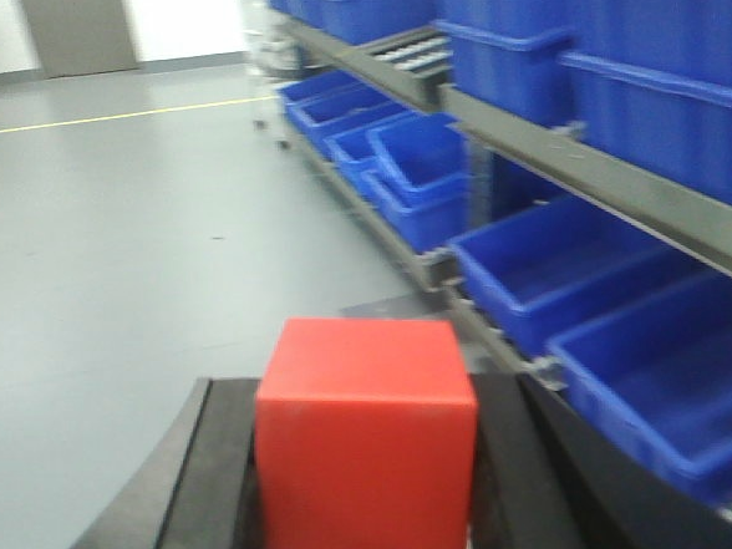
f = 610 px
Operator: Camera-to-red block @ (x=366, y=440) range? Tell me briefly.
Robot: About 0.3 feet from the camera.
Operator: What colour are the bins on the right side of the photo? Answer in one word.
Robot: Blue
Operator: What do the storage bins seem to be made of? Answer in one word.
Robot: Plastic
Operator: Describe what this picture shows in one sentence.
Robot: A red block sits between dark gripper fingers in the foreground, with a smooth grey floor and rows of blue bins on metal racks behind it.
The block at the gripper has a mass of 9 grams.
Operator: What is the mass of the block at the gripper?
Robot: The block at the gripper has a mass of 9 grams.
